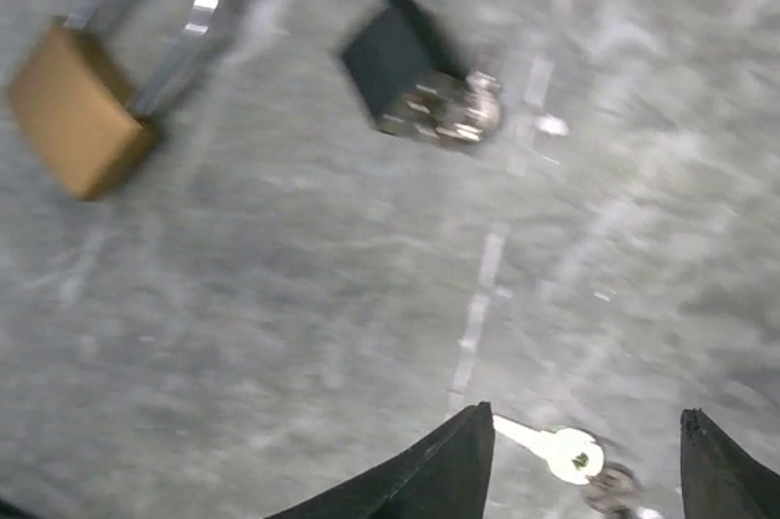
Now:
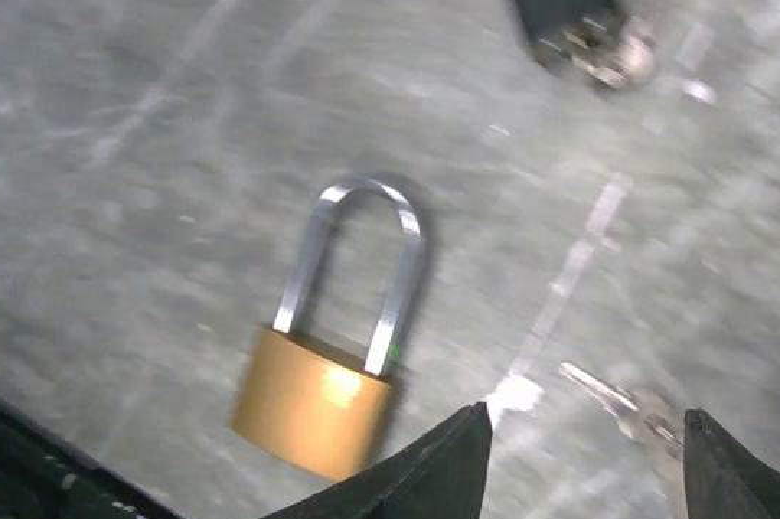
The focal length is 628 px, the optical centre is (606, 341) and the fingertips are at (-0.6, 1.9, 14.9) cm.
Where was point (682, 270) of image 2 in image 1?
[576, 305]
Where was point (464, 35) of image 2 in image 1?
[330, 122]
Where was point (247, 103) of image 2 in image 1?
[169, 225]
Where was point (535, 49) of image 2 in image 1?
[381, 125]
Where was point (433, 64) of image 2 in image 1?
[310, 155]
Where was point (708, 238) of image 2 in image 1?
[593, 269]
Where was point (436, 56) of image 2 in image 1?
[311, 148]
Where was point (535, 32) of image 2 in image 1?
[380, 108]
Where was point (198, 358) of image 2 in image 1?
[183, 460]
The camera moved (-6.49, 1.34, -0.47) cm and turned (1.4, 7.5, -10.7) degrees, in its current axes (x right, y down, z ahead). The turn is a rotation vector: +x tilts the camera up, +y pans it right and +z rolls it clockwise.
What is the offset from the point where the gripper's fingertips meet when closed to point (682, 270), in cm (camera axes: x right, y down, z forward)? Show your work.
Match in image 1: (576, 305)
Lens distortion: small
Corrected for the turn = (576, 305) rotated by (-1.4, -7.5, 10.7) degrees = (499, 307)
Shift in x = 499 − 682 = -183 px
Pixels from centre = 499 − 606 = -107 px
Depth = (focal length × move right − pixels from centre × move ahead) / shift = (628 × (-6.49) − (-107) × (-0.47)) / (-183) = (-4075.72 − 50.29) / (-183) = -4126.01 / (-183) = 22.5 cm
Right of the camera = (x − centre x) × depth / focal length = (682 − 606) × 22.5 / 628 = 2.7 cm
Down from the camera = (y − centre y) × depth / focal length = (270 − 341) × 22.5 / 628 = -2.5 cm
Offset = (right, down, depth) − fingertips = (2.7, -2.5, 22.5) − (-0.6, 1.9, 14.9) = (3.3, -4.4, 7.6) cm
Between the fingers? no
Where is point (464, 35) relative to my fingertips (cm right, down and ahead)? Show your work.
Match in image 1: (330, 122)
Lens distortion: small
Corrected for the turn = (330, 122) rotated by (-1.4, -7.5, 10.7) degrees = (277, 68)
Shift in x = 277 − 464 = -187 px
Pixels from centre = 277 − 606 = -329 px
Depth = (focal length × move right − pixels from centre × move ahead) / shift = (628 × (-6.49) − (-329) × (-0.47)) / (-187) = (-4075.72 − 154.63) / (-187) = -4230.35 / (-187) = 22.6 cm
Right of the camera ≈ -5.2 cm
Down from the camera ≈ -11.2 cm
Offset = (right, down, depth) − fingertips = (-5.2, -11.2, 22.6) − (-0.6, 1.9, 14.9) = (-4.6, -13.1, 7.7) cm
Between the fingers? no
